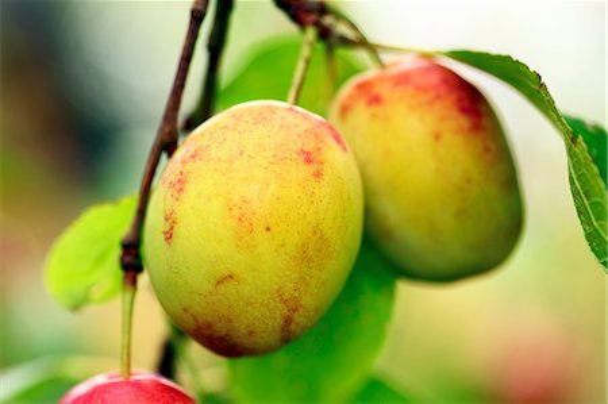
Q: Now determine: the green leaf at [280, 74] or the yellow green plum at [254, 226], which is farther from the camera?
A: The green leaf.
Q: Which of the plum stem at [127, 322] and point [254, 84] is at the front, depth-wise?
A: The plum stem at [127, 322].
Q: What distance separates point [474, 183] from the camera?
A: 24.3 cm.
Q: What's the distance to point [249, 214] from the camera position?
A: 20.8 cm.
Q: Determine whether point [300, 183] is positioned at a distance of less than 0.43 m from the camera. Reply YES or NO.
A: YES.
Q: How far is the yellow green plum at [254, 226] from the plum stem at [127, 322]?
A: 3.1 cm.
